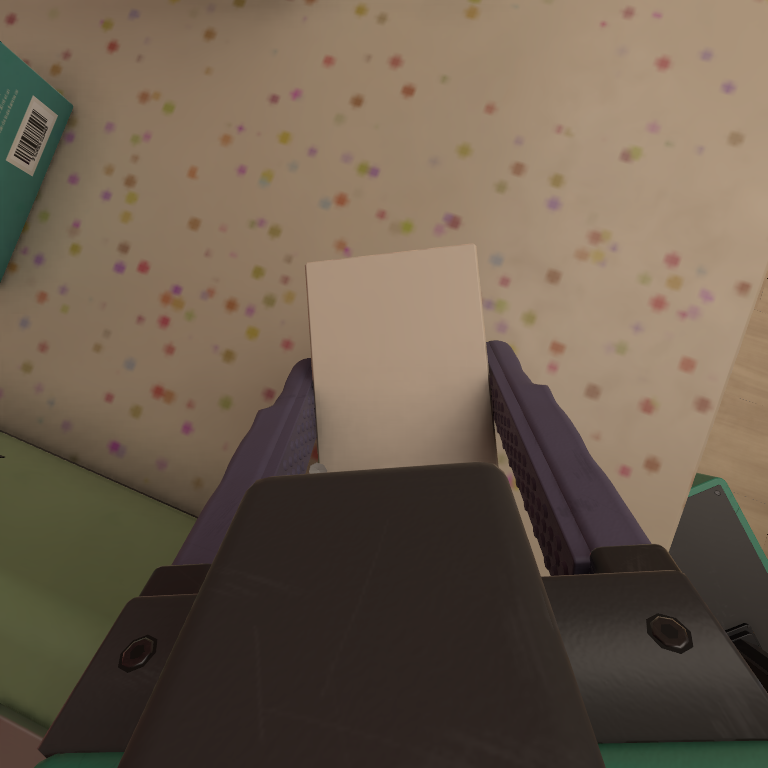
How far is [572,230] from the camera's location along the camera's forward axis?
0.848ft

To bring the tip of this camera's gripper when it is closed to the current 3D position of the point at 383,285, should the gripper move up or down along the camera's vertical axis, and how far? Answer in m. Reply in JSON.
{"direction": "up", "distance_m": 0.028}

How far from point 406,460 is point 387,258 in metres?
0.069

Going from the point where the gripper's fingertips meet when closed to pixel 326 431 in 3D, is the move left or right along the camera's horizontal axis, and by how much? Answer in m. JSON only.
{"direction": "left", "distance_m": 0.026}

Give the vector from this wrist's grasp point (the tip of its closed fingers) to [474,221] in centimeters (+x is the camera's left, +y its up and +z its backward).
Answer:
(-4.9, 9.5, -9.7)

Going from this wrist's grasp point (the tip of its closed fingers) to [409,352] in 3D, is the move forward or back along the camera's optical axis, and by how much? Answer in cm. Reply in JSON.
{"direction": "back", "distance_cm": 2.5}

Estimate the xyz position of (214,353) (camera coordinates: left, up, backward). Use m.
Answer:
(0.110, 0.020, -0.276)

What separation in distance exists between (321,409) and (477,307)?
6.2 centimetres

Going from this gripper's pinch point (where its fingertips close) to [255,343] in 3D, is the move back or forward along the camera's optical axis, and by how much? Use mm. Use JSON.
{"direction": "forward", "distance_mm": 105}

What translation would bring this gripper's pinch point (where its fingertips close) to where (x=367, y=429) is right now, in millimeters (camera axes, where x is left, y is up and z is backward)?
(12, -21, 26)

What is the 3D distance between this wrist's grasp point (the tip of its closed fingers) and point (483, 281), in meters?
0.122

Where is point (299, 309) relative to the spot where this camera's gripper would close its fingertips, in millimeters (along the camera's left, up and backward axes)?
(61, 42, -104)

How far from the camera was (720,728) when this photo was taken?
0.140 feet

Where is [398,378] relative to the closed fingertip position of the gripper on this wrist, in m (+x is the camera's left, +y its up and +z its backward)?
(0.002, -0.004, 0.026)

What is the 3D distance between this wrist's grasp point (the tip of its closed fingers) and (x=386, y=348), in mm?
26

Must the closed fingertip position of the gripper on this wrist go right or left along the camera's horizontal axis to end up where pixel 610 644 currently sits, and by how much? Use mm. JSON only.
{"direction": "right", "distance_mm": 20}

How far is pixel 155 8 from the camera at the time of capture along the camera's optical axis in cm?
30.0

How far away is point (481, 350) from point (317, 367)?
0.055m

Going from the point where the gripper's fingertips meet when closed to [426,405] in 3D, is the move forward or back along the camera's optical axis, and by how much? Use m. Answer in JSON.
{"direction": "back", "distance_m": 0.027}

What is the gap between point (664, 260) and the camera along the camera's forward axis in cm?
25.2
